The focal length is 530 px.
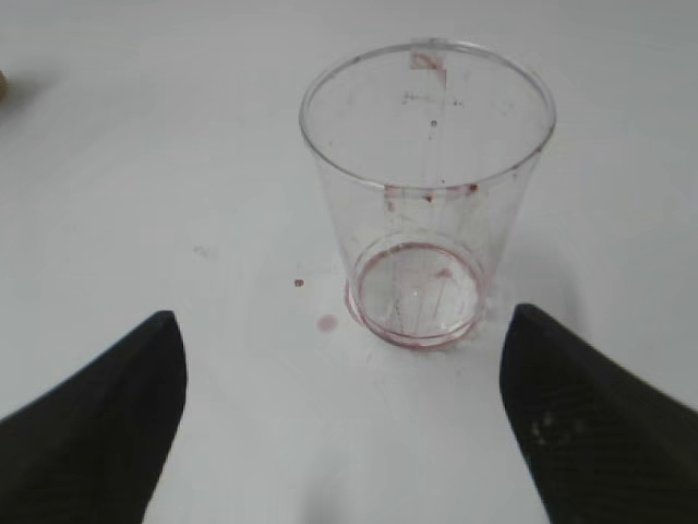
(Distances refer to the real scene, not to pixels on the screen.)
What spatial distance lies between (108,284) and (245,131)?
0.112 metres

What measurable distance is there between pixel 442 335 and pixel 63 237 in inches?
7.21

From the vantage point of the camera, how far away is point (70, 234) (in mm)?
257

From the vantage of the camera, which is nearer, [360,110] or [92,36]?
[360,110]

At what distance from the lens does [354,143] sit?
0.196 metres

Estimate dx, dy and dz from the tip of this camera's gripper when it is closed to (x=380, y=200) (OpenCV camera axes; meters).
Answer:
(0.009, -0.036, 0.017)

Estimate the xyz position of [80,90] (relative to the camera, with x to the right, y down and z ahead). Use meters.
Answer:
(-0.170, -0.096, 0.339)

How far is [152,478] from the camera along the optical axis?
0.103 m

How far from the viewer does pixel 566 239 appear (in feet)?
0.751

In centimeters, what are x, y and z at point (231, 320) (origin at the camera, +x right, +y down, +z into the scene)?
(-4.8, 3.2, 21.7)

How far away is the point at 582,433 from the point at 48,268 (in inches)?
9.24

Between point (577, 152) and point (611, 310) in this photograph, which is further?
point (577, 152)

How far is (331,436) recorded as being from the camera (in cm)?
18.3

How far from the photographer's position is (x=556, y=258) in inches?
8.78

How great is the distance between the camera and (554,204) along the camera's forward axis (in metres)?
0.243

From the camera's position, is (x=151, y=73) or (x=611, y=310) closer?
(x=611, y=310)

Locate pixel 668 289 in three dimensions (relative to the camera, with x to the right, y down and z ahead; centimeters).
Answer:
(12.2, 1.8, 20.9)

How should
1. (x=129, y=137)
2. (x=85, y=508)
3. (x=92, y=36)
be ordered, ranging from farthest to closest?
(x=92, y=36)
(x=129, y=137)
(x=85, y=508)

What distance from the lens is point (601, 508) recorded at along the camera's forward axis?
0.083 m

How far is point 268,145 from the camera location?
0.943ft

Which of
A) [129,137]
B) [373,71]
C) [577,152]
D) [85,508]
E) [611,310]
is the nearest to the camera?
[85,508]

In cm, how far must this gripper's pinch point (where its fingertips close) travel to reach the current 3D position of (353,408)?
7.5

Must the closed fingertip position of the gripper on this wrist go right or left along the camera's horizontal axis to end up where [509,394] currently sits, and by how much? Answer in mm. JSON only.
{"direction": "right", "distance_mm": 36}

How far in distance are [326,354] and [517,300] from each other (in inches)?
3.06

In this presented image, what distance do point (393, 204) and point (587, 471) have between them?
0.074 metres

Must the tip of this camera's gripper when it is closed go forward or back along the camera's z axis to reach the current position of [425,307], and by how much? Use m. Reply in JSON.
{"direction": "forward", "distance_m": 0.058}

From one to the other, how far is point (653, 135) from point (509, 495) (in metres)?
0.192
